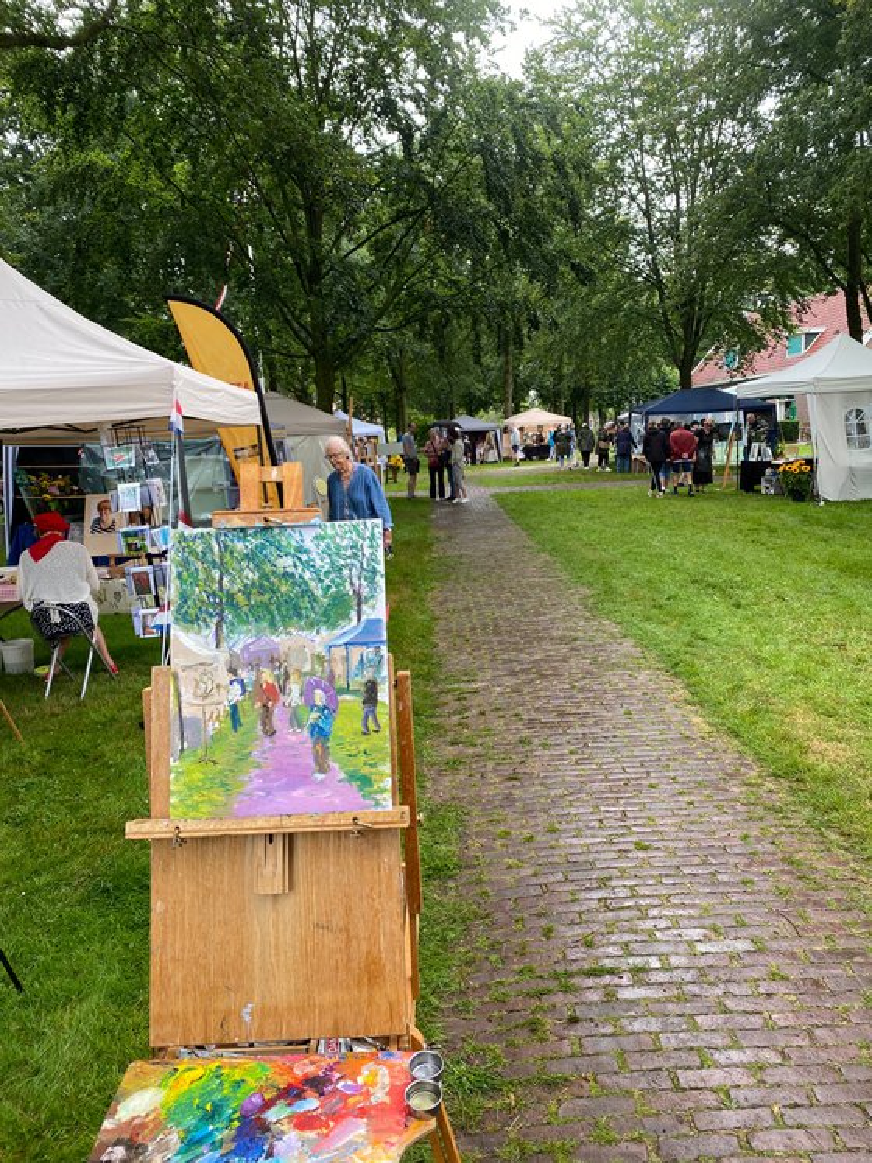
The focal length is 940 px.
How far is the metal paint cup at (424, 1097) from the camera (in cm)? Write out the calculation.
Endpoints: (424, 1080), (424, 1119)
Actual size ≈ 8.7 cm
Apparent size = 1119 - 1080 = 39 px
Distance = focal length · actual size / apparent size = 940 · 8.7 / 39 = 209.7 cm
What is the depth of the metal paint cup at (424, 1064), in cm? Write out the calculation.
Endpoints: (408, 1066), (444, 1066)
Actual size ≈ 8.6 cm
Apparent size = 444 - 408 = 36 px
Distance = focal length · actual size / apparent size = 940 · 8.6 / 36 = 224.6 cm
